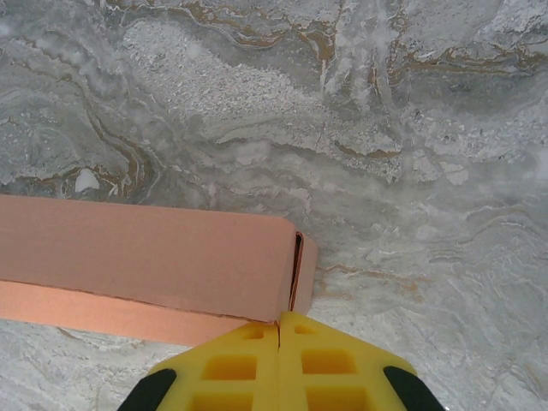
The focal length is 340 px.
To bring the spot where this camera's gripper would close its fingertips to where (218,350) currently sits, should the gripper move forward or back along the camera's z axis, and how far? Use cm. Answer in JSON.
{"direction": "back", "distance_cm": 2.2}

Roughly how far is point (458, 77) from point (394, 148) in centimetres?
5.7

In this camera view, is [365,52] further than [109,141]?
No

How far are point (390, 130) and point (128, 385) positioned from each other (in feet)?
0.79

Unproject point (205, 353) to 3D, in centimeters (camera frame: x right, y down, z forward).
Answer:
(-1.5, 3.1, 7.1)

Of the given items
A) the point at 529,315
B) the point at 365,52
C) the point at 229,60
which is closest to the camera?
the point at 529,315

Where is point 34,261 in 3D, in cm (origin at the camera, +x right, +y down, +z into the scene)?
(-8.0, 1.8, 11.0)

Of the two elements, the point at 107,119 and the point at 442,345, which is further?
the point at 107,119

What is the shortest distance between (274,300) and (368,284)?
0.408ft

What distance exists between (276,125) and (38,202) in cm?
14.2

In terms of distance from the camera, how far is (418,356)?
18.6 centimetres

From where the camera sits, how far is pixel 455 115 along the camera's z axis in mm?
197

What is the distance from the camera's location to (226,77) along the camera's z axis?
236 mm

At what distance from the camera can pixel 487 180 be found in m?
0.19

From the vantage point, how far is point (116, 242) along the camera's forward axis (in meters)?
0.11

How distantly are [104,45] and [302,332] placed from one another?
284mm

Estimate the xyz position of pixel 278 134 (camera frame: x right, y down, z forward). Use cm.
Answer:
(0.2, -4.8, 22.2)

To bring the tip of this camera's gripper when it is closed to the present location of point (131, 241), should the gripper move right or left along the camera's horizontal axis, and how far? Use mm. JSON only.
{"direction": "left", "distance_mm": 48}

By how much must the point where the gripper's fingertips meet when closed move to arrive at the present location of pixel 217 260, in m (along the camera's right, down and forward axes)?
(-0.018, -0.019, 0.005)

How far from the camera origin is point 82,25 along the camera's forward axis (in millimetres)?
274

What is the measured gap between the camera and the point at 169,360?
0.224 ft

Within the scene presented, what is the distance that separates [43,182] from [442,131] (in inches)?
11.52

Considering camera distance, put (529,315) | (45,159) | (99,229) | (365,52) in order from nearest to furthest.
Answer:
(99,229) < (529,315) < (365,52) < (45,159)

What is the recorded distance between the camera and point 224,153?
22.9cm

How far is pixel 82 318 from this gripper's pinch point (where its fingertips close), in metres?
0.07

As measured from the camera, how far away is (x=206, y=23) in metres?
0.25
